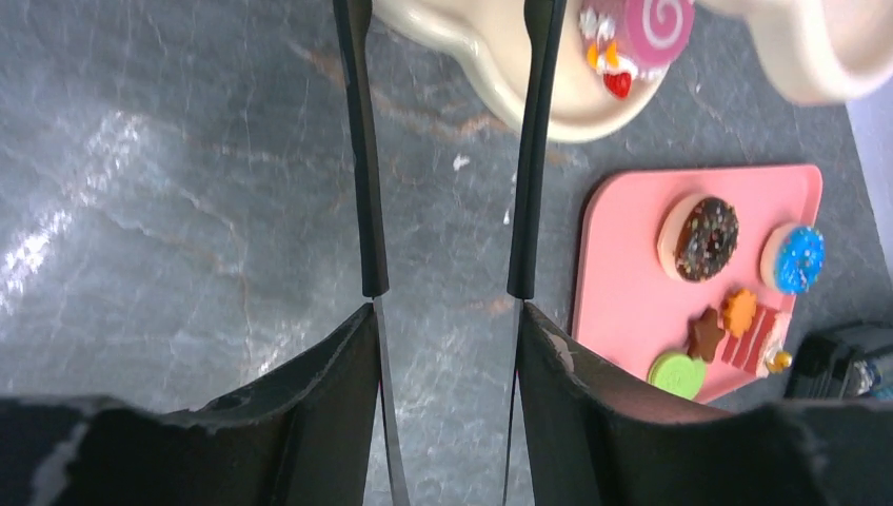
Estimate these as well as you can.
(1) If the blue donut were pushed to the right in the image, would it end up nearer the photo's centre?
Solution: No
(2) Would it be wrong to say the gripper is to the left of the blue donut in the wrist camera image?
Solution: No
